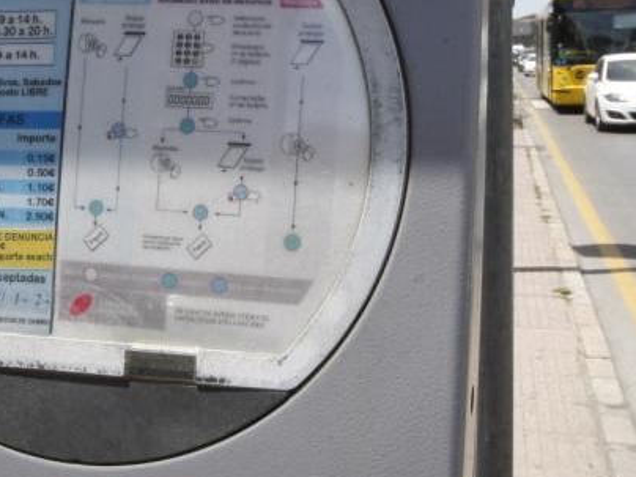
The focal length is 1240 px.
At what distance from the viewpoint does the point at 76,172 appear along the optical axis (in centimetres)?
133

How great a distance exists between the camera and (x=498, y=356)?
193 centimetres

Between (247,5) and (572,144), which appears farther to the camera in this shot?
(572,144)

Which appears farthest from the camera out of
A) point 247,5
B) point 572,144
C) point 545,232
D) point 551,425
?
point 572,144

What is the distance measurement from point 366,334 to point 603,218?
11693mm

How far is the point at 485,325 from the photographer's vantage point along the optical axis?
1.90m

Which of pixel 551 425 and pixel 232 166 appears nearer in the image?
pixel 232 166

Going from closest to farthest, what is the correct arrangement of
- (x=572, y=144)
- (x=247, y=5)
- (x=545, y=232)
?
(x=247, y=5), (x=545, y=232), (x=572, y=144)

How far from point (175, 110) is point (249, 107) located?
8 centimetres

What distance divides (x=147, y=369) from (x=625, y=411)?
4.81 meters

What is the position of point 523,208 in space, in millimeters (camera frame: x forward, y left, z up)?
(12880, -2108, 314)

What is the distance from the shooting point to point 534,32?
173 feet

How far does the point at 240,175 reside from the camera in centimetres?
128

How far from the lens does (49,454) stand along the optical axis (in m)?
1.30

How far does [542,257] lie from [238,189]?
878 cm

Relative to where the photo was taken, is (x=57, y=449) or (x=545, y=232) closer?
(x=57, y=449)

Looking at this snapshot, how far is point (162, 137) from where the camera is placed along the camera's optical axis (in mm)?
1297

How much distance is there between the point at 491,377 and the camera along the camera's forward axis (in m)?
1.93

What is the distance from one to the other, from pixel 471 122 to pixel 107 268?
0.41m

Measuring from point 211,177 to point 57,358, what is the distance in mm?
252

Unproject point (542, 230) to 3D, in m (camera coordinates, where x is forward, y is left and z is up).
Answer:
(11.30, -2.02, 0.08)

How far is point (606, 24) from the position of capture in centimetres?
2889

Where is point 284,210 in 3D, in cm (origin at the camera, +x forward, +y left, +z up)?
(127, 4, 3)
